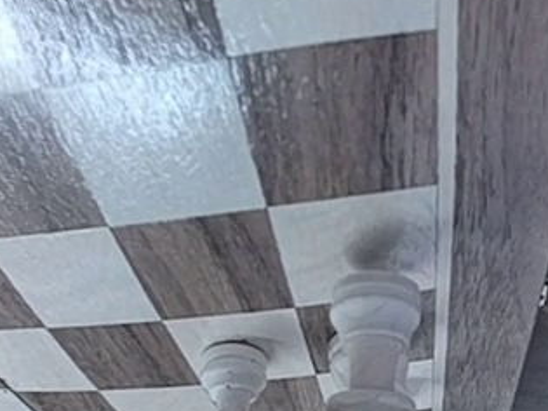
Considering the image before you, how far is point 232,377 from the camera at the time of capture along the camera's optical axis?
129mm

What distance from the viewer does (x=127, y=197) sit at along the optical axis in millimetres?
101

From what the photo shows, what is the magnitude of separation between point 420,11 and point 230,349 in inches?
3.43

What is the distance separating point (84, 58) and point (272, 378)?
0.312ft

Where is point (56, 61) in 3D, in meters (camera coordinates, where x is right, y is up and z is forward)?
(-0.033, 0.020, 0.082)

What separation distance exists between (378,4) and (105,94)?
0.042 m

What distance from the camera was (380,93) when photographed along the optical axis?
8.5 cm

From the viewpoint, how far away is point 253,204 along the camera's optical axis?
0.102 m

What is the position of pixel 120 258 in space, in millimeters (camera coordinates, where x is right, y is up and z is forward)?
(-30, -11, 113)

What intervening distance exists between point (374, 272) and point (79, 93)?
0.059 meters

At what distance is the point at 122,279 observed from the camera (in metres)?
0.118

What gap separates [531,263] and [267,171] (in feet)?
0.198

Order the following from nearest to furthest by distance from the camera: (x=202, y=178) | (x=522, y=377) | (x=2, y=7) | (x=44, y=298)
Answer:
(x=2, y=7)
(x=202, y=178)
(x=44, y=298)
(x=522, y=377)

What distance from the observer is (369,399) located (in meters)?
0.090

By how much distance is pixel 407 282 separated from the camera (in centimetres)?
10.3

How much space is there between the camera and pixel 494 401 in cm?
16.3

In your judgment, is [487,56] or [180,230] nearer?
[487,56]

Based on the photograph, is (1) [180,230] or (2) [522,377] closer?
(1) [180,230]

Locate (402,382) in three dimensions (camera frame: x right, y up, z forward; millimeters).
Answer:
(22, -31, 99)

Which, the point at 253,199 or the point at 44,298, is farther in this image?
the point at 44,298

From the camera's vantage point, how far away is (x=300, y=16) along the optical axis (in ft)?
0.251

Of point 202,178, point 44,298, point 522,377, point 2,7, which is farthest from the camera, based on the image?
point 522,377
